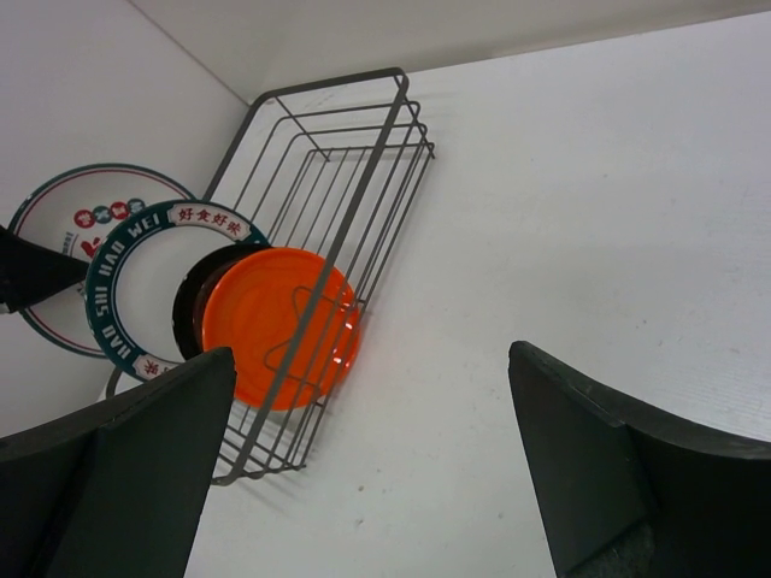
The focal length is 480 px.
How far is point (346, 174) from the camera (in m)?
0.61
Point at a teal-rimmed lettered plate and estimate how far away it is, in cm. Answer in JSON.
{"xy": [137, 270], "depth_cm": 46.9}
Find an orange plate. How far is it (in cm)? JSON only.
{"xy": [255, 306], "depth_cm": 42.6}
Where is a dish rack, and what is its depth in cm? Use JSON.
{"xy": [325, 163], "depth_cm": 64.9}
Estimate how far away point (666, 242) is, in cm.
35.8
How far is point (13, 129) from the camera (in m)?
0.65
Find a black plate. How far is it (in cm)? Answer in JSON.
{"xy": [199, 282], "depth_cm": 45.0}
